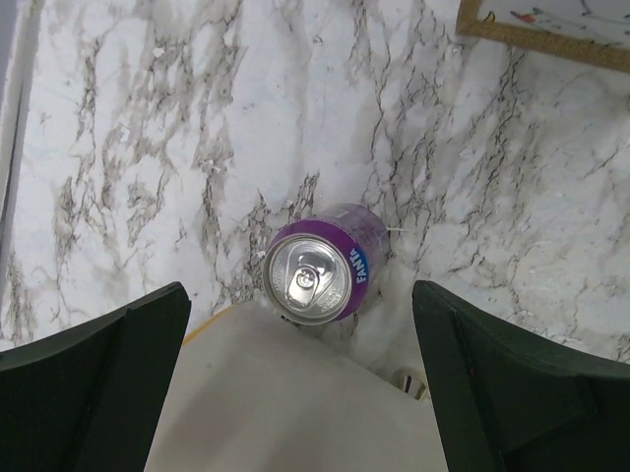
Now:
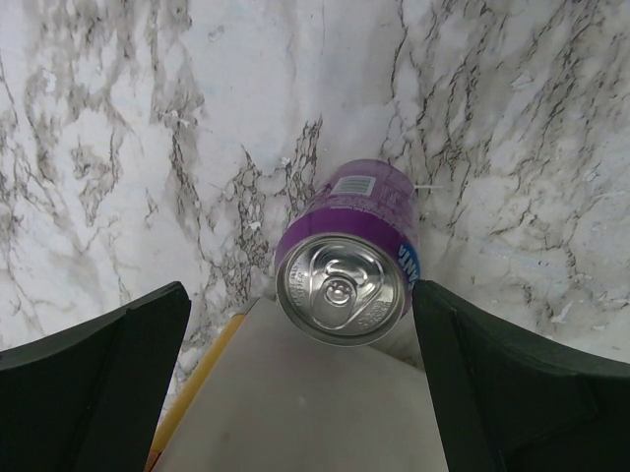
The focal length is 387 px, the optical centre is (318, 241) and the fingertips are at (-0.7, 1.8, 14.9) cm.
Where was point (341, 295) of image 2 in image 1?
[307, 281]
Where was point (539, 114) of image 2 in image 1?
[481, 177]
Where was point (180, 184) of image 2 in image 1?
[207, 216]
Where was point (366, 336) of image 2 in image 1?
[326, 317]
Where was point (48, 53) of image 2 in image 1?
[128, 115]
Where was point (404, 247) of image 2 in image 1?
[355, 250]
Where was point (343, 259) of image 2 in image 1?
[311, 255]
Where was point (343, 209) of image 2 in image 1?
[315, 221]
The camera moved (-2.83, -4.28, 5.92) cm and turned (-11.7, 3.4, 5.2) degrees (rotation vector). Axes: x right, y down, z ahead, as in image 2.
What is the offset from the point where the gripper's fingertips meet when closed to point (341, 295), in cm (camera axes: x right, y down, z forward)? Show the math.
Same point in image 1: (307, 281)
Lens distortion: small
With the camera's turn undone = (307, 281) rotated by (11.7, -3.4, -5.2) degrees = (284, 204)
Disparity in y = 204 - 295 = -91 px
Pixels from centre = 204 - 241 = -37 px
Depth = (focal length × move down - pixels from centre × move ahead) / disparity = (387 × (-4.28) - (-37) × 5.92) / (-91) = (-1656.36 - (-219.04)) / (-91) = -1437.32 / (-91) = 15.8 cm
Right of the camera = (x - centre x) × depth / focal length = (341 - 318) × 15.8 / 387 = 0.9 cm
Down from the camera = (y - centre y) × depth / focal length = (295 - 241) × 15.8 / 387 = 2.2 cm
Offset = (right, down, depth) - fingertips = (0.9, 2.2, 15.8) - (-0.7, 1.8, 14.9) = (1.6, 0.4, 0.9) cm
Is that point where the fingertips would close? yes
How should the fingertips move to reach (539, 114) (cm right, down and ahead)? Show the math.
Same point in image 1: (481, 177)
Lens distortion: small
With the camera's turn undone = (481, 177) rotated by (11.7, -3.4, -5.2) degrees = (453, 80)
Disparity in x = 453 - 539 = -86 px
Pixels from centre = 453 - 318 = 135 px
Depth = (focal length × move right - pixels from centre × move ahead) / disparity = (387 × (-2.83) - 135 × 5.92) / (-86) = (-1095.21 - 799.2) / (-86) = -1894.41 / (-86) = 22.0 cm
Right of the camera ≈ 12.7 cm
Down from the camera ≈ -7.3 cm
Offset = (right, down, depth) - fingertips = (12.7, -7.3, 22.0) - (-0.7, 1.8, 14.9) = (13.4, -9.1, 7.1) cm
Is that point where the fingertips would close? no
